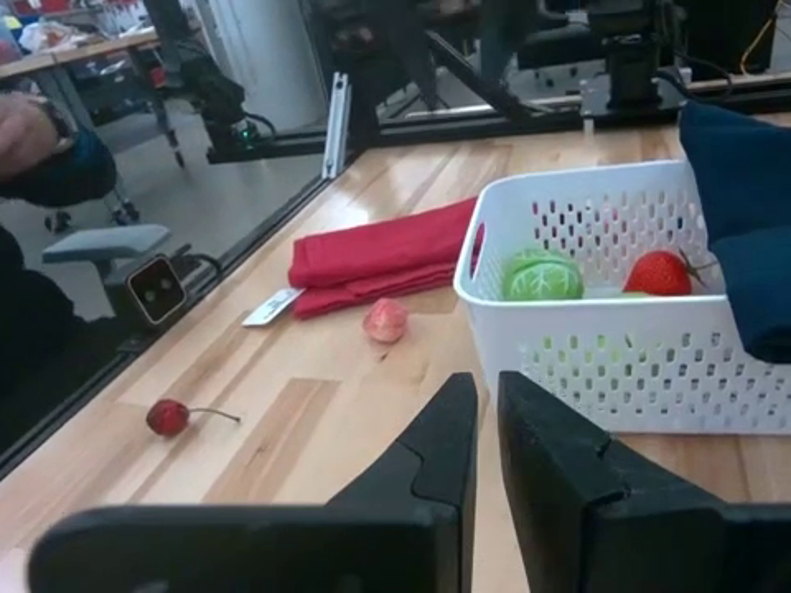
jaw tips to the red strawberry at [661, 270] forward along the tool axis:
20 centimetres
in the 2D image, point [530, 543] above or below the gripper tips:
below
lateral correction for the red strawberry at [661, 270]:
right
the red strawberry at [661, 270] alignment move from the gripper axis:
right: 12 centimetres and down: 4 centimetres
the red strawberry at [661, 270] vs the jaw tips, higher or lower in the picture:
higher
